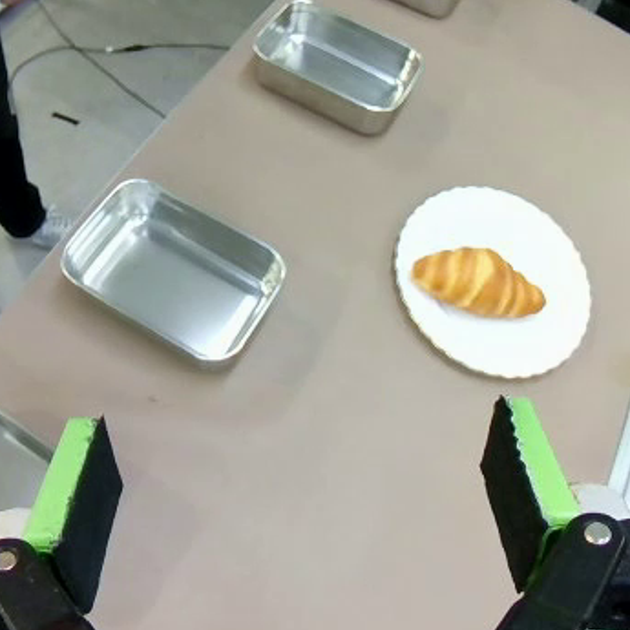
distance from camera to the round white scalloped plate? Round it.
Answer: 70 centimetres.
Any idea how wide the bread is? Round it.
Answer: 7 centimetres.
